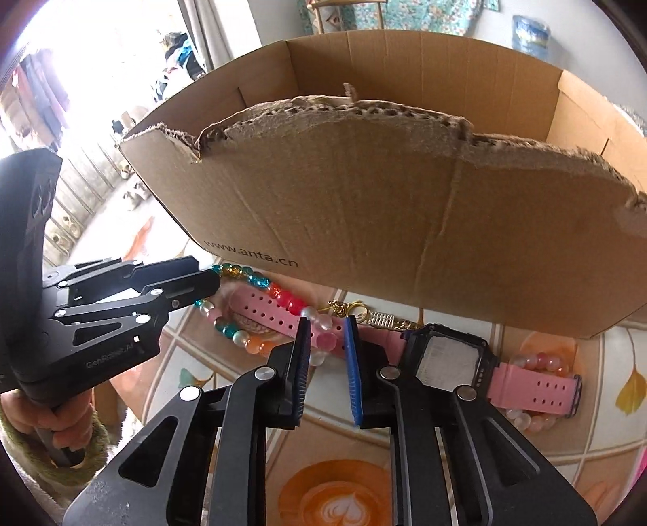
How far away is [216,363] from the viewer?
16.0cm

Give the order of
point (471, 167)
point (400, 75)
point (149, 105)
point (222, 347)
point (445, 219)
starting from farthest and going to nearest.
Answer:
point (149, 105) → point (400, 75) → point (222, 347) → point (445, 219) → point (471, 167)

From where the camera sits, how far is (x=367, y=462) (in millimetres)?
111

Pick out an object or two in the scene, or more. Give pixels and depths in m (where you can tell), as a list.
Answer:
- pink watch (449,360)
- box (364,202): 0.086 m

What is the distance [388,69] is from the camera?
19.7 cm

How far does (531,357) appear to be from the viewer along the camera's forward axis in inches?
4.72

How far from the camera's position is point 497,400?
0.111 metres

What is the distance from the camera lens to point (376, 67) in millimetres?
199

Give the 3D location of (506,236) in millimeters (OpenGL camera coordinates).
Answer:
(61, 10, -70)

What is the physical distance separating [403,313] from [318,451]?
0.105 metres

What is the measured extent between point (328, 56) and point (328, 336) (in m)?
0.282

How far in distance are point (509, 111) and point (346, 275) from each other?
24.1 cm

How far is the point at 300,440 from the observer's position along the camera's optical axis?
0.126 m

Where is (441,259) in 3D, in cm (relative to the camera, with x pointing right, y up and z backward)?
(4.7, 0.2, -9.9)

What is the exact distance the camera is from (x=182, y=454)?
0.040 m

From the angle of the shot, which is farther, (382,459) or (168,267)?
(168,267)

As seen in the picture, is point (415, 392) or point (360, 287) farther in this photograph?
point (360, 287)

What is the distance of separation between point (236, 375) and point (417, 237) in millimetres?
147
